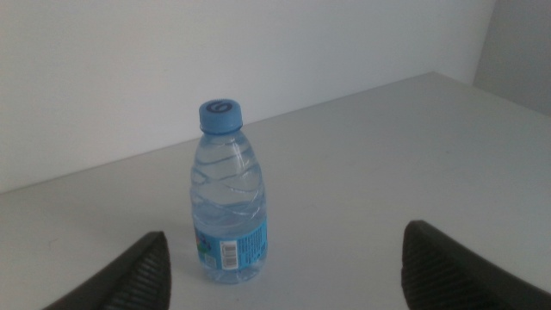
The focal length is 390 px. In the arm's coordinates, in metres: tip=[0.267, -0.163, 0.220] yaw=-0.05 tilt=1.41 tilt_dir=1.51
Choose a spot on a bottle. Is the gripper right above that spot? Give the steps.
Bottle: at (227, 194)
Spot straight below the gripper: below the image
Offset right in the image ≈ -0.038 m
Offset up in the image ≈ 0.173 m
Image right, in the arm's axes = (cos(yaw), sin(yaw)) = (cos(-0.05), sin(-0.05)) = (0.999, -0.050)
Image up, in the arm's axes = (-sin(yaw), cos(yaw)) = (0.050, 0.999)
Move = offset right × image right + offset up × image up = -0.038 × (0.999, -0.050) + 0.173 × (0.050, 0.999) = (-0.029, 0.175) m
New position = tip + move = (0.267, -0.163) + (-0.029, 0.175) = (0.238, 0.012) m
Distance to move = √((-0.029)² + 0.175²) = 0.177 m
Lined up (within 0.02 m)? 0.177 ≥ 0.02, so no
